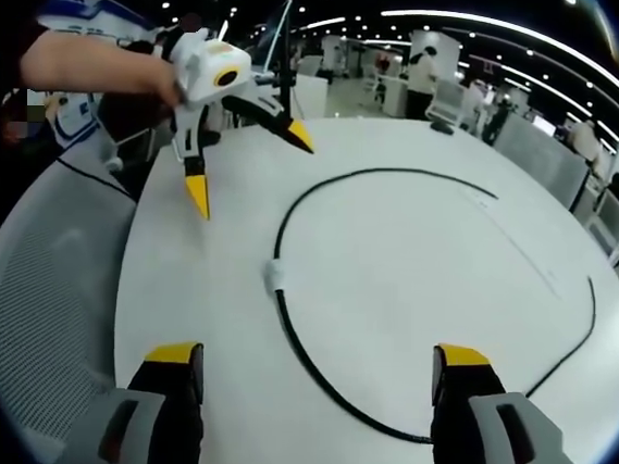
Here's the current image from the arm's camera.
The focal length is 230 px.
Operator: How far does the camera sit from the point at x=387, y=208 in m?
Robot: 0.337
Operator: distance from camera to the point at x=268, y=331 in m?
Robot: 0.191
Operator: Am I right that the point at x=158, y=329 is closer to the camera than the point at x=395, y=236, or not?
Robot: Yes.
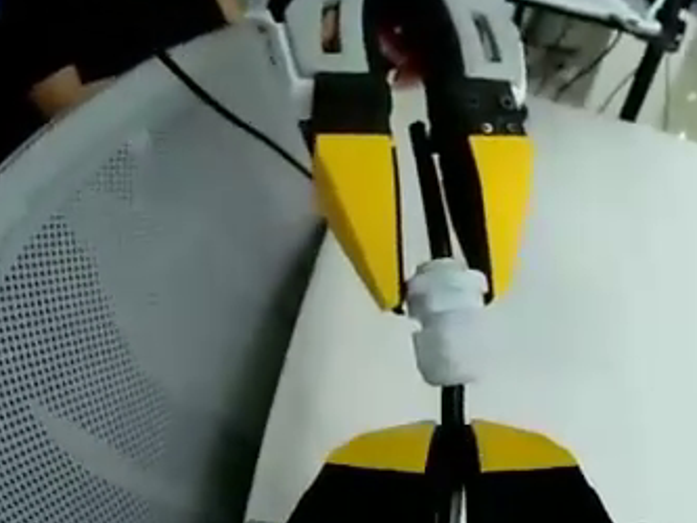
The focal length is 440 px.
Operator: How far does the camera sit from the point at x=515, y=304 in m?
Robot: 0.313
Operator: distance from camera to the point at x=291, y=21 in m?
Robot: 0.127
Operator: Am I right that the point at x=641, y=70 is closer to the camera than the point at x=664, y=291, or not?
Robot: No.
